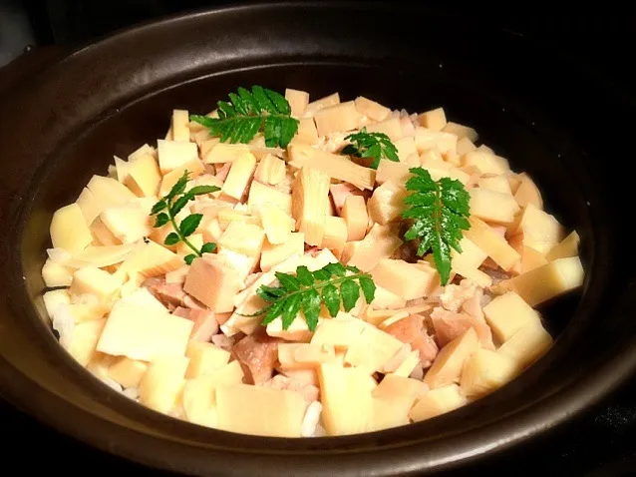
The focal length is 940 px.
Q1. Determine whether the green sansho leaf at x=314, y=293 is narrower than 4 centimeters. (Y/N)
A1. Y

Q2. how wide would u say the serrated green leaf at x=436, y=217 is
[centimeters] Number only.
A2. 2.3

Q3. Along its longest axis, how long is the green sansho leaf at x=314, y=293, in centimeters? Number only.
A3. 4.2

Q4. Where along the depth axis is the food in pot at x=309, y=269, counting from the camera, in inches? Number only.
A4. 12.5

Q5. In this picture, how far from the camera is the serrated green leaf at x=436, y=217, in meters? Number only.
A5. 0.322

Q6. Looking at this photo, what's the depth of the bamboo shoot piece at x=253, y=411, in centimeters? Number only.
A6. 27.8

